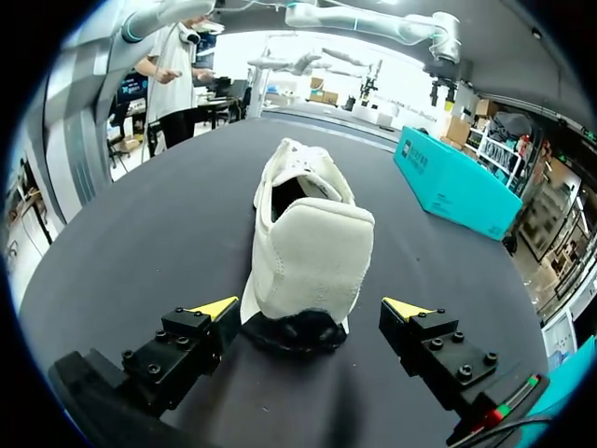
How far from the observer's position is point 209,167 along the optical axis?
0.342 metres

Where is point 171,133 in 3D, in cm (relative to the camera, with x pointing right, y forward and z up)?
(-83.4, 84.1, 57.1)

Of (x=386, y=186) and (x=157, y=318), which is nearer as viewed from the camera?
(x=157, y=318)

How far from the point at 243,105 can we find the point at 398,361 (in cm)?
269.1

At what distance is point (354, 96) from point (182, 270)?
4.160 m

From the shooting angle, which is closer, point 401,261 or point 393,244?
point 401,261

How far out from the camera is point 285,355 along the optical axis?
0.130 m

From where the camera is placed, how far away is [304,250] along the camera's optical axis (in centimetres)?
8.3

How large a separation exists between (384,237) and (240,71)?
489.9 centimetres

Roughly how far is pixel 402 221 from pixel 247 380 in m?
0.316

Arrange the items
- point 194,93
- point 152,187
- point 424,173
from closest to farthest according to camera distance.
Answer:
point 152,187 < point 424,173 < point 194,93

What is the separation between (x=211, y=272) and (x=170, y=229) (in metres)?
0.094

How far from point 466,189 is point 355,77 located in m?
2.227

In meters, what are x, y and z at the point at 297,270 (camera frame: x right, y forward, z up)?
(-0.006, 0.086, -0.018)

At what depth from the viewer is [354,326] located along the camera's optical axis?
0.160m

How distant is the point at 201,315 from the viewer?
2.91 inches

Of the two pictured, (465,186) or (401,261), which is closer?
(401,261)

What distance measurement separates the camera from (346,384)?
0.383 feet

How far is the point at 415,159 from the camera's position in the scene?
0.450 metres

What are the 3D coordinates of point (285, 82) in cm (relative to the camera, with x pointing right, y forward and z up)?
(-57.0, 345.4, 328.7)

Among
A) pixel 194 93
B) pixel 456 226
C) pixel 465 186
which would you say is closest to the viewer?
pixel 465 186

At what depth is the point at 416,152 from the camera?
44.8 centimetres

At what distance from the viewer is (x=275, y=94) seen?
356.7cm
